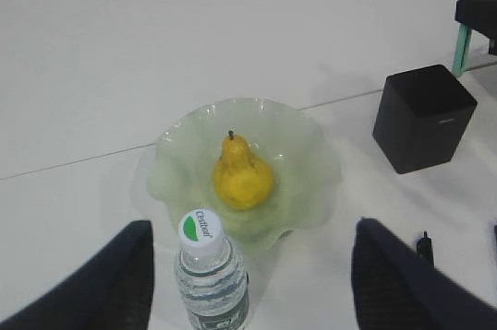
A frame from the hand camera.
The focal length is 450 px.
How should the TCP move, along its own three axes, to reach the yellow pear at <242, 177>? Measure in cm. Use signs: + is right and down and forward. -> -0.7, 15.3, 34.6
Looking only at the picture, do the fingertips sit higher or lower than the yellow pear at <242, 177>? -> lower
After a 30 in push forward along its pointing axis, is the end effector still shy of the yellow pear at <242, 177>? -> nope
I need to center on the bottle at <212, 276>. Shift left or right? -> left
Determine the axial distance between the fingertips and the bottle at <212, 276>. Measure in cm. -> 18.1
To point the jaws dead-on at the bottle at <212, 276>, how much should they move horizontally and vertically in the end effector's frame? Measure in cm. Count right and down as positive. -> -2.8, 15.4
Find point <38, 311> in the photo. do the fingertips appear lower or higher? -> higher
